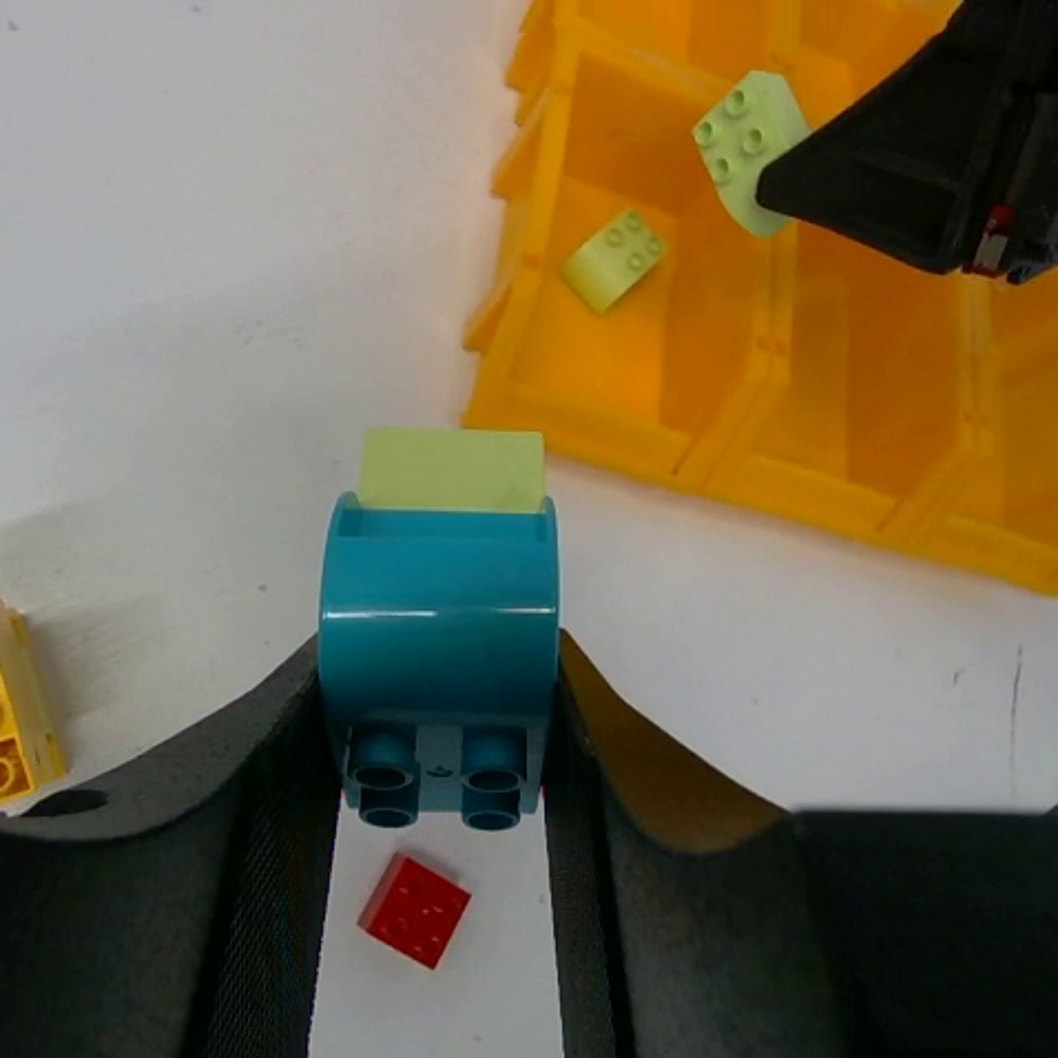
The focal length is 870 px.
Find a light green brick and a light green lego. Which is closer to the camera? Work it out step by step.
Light green brick: pixel (445, 470), depth ~ 14.6 cm
Light green lego: pixel (623, 253), depth ~ 43.8 cm
Compare the depths: 14.6 < 43.8
Closer: light green brick
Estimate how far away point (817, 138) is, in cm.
27.9
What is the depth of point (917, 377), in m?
0.45
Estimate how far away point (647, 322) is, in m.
0.46
